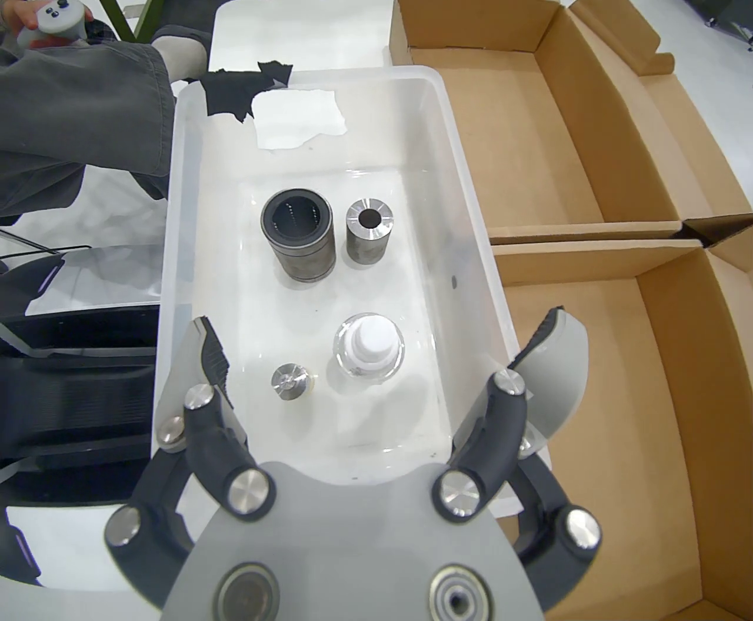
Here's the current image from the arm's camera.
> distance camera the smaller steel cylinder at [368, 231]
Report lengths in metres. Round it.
0.22 m
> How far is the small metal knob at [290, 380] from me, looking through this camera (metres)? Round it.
0.19 m
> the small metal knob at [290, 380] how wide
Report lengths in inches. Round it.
1 in
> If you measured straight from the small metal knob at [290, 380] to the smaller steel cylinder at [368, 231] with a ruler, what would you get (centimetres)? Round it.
12 cm
